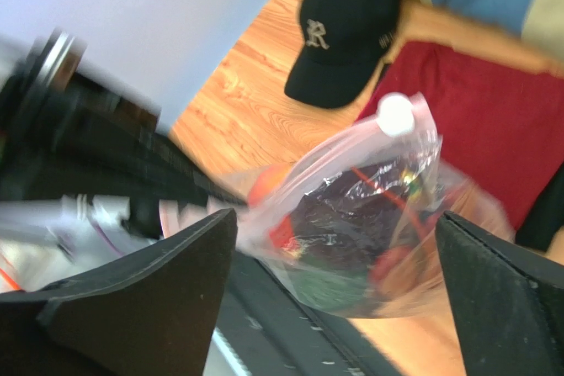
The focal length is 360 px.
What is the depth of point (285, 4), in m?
0.765
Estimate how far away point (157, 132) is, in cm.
22.8
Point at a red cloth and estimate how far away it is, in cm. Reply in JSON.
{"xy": [514, 115], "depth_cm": 42.7}
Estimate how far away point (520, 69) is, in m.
0.452
